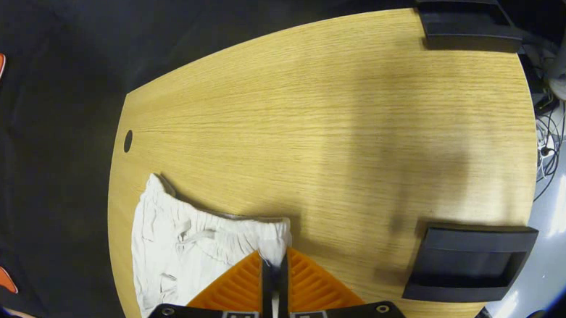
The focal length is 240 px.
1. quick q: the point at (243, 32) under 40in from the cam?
Yes.
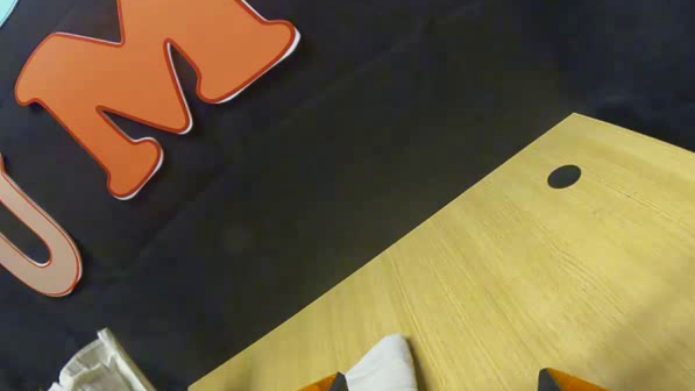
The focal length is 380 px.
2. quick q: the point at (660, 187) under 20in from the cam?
Yes.
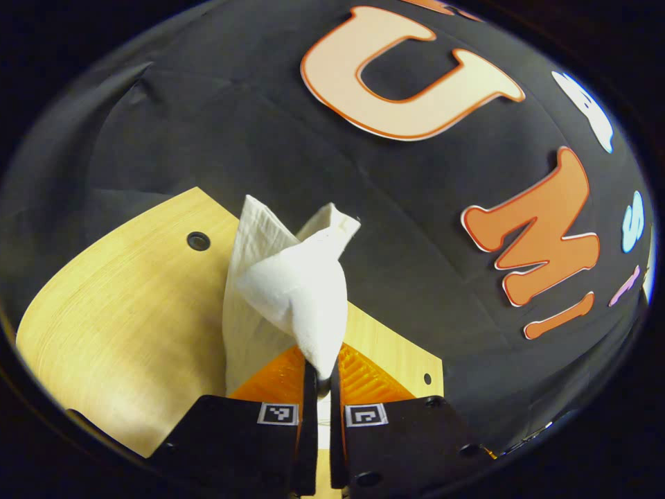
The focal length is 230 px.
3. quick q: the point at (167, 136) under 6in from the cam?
No.
